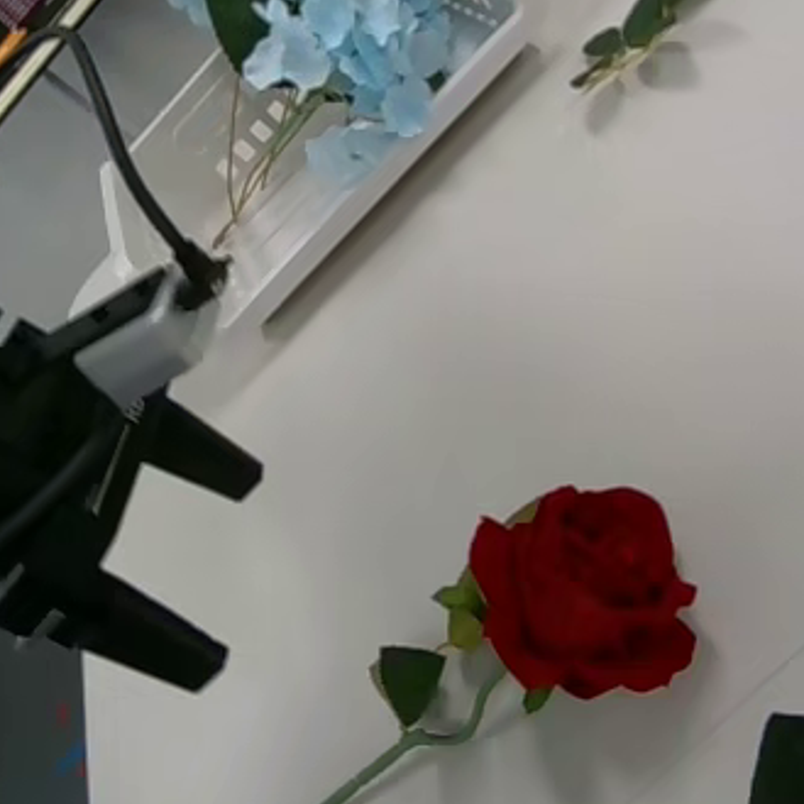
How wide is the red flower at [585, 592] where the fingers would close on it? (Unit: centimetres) The red flower at [585, 592] measures 7.2 centimetres across.
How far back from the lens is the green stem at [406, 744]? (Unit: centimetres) From where the picture was taken, the green stem at [406, 744] is about 42.6 centimetres away.
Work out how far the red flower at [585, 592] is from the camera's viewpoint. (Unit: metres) The distance from the camera to the red flower at [585, 592] is 0.339 metres.
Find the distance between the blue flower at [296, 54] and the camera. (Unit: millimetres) From where the picture was taken, the blue flower at [296, 54] is about 652 millimetres away.
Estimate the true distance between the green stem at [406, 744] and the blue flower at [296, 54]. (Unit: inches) The actual distance between the green stem at [406, 744] and the blue flower at [296, 54] is close to 16.8 inches.
